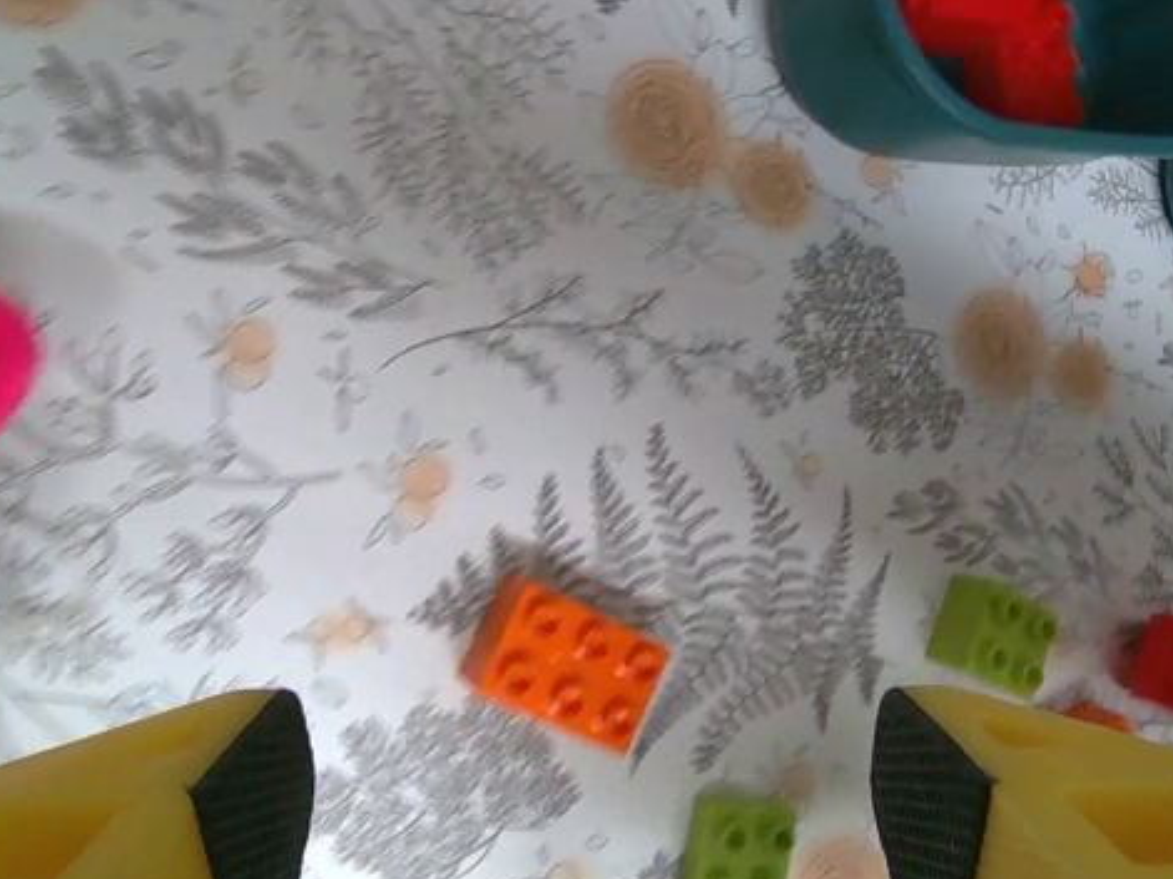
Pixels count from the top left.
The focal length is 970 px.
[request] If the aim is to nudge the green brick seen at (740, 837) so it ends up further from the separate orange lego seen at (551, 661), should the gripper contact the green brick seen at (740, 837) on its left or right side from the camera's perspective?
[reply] left
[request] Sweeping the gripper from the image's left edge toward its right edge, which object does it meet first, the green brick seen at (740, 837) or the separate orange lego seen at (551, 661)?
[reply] the separate orange lego
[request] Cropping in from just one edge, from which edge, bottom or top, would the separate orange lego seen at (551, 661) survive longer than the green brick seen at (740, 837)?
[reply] bottom
